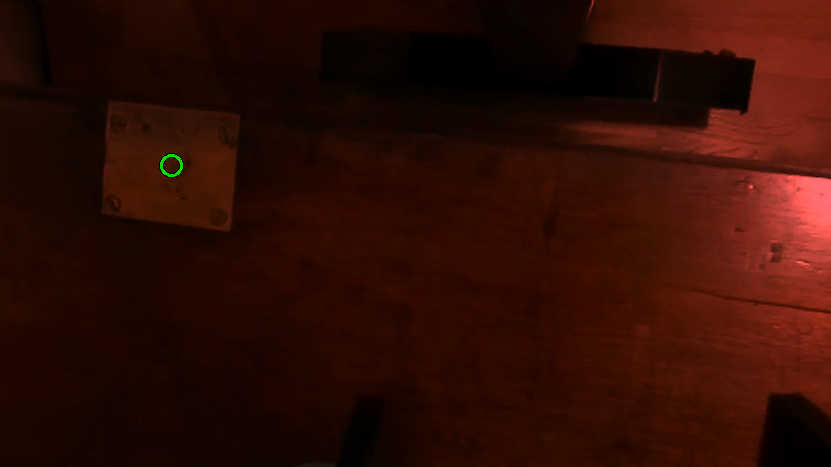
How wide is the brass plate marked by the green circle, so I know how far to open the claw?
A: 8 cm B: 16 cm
A
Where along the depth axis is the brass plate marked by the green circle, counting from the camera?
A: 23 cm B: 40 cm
B
